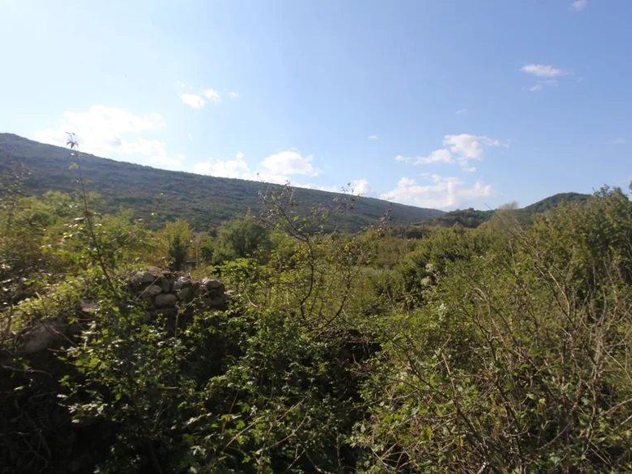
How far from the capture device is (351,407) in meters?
3.49

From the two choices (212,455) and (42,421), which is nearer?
(212,455)

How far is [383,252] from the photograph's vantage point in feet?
57.5

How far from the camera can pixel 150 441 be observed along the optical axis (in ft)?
9.11

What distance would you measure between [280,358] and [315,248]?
2023 mm

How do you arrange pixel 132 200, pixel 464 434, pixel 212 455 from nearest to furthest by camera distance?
pixel 464 434, pixel 212 455, pixel 132 200

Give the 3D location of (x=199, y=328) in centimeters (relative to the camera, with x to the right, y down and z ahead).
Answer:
(-123, 96, 372)

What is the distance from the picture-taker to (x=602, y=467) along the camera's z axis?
2070 mm

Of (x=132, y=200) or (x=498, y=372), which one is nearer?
(x=498, y=372)

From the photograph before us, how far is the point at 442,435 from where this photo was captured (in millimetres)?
2214

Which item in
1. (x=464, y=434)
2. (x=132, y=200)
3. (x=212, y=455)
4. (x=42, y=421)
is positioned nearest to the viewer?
(x=464, y=434)

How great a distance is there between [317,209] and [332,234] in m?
0.66

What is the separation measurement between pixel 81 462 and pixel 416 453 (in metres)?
2.83

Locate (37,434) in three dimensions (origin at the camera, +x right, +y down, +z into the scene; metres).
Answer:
(-2.32, 1.64, 2.94)

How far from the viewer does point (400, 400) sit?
115 inches

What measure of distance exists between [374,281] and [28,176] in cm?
798

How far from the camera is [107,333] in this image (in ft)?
8.28

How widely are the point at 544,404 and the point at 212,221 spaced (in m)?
41.6

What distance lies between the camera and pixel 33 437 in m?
2.94

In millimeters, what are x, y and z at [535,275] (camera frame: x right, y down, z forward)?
(2543, 441, 4087)

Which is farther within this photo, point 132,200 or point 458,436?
point 132,200

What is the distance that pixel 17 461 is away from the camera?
282cm

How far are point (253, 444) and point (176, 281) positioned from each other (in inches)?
99.8
